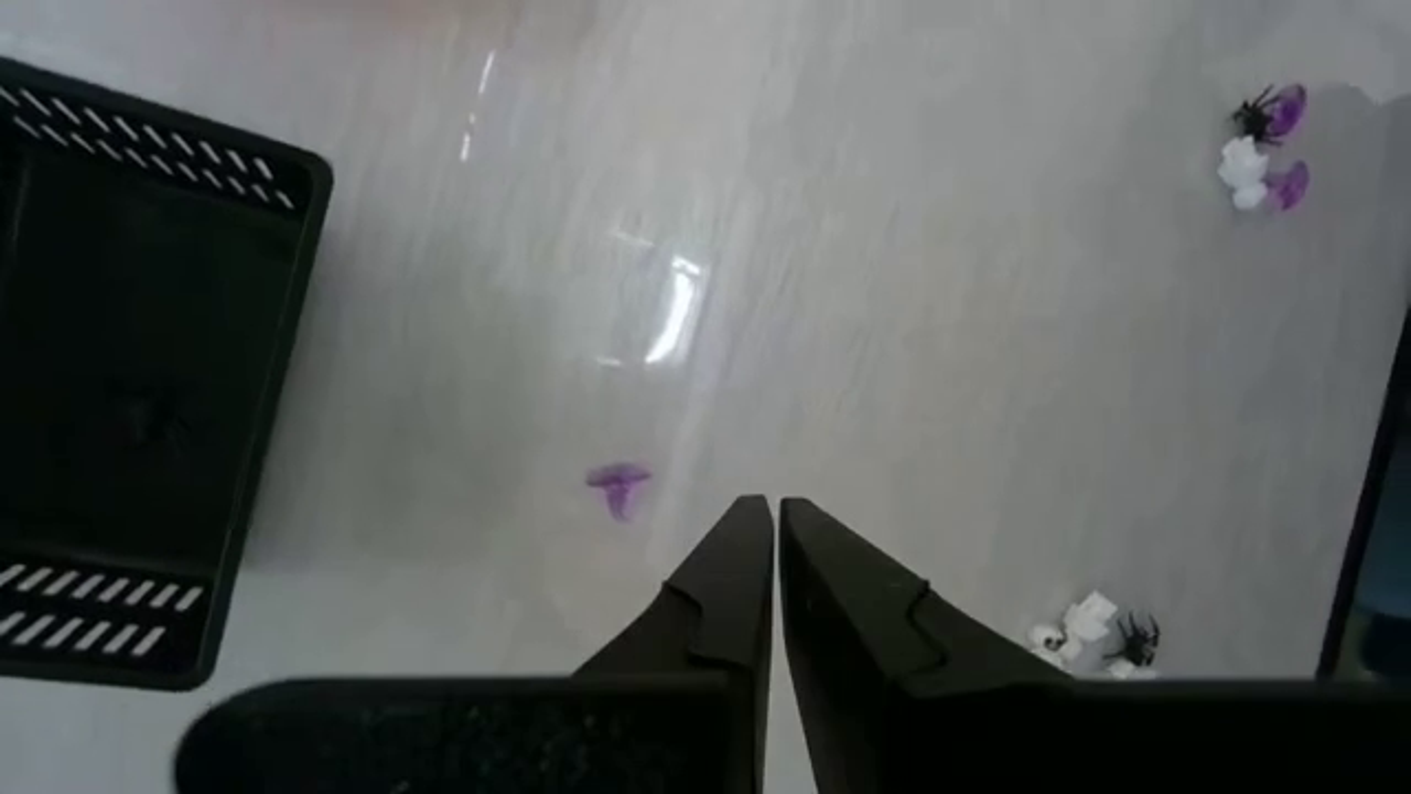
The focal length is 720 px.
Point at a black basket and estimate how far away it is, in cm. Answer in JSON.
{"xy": [164, 208], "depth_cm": 23.1}
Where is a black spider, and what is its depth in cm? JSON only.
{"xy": [1138, 638], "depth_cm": 35.8}
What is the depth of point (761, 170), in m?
0.288
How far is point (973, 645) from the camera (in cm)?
6.3
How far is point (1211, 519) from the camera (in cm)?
36.7
